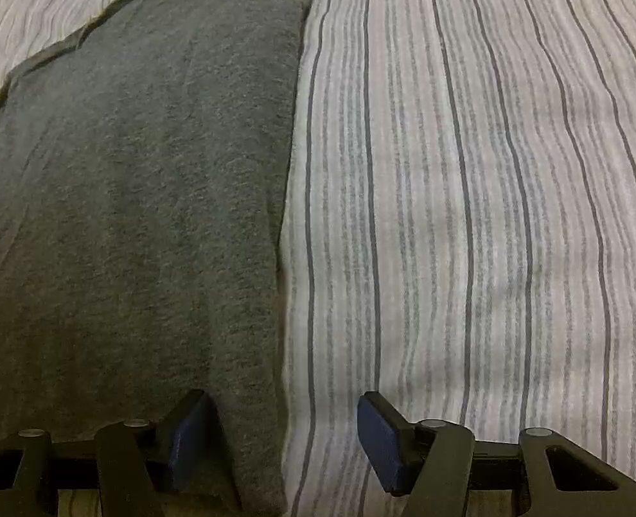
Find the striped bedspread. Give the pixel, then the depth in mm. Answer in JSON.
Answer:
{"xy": [507, 133], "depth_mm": 139}

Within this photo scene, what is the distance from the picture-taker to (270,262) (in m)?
0.148

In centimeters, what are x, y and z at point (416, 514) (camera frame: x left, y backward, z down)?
(-1.5, -6.3, 3.8)

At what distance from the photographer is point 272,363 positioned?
13.7 centimetres

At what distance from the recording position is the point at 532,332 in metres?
0.117

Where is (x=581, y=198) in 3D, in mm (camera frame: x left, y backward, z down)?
(-76, -123, -18)

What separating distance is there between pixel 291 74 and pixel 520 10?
0.306ft

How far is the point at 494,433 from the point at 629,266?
0.059 meters

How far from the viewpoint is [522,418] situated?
0.363 ft

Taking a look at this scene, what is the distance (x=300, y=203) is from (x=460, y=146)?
0.055 metres

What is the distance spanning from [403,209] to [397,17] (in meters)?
0.085

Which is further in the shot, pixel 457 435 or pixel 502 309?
pixel 502 309

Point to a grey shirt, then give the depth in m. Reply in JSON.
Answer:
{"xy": [128, 178], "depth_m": 0.173}

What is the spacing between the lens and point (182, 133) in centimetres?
17.2

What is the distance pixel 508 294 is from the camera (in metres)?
0.124

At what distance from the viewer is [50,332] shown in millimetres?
157

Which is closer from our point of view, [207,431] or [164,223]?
[207,431]

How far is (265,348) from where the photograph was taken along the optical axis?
0.455 feet

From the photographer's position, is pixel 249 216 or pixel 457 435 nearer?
pixel 457 435
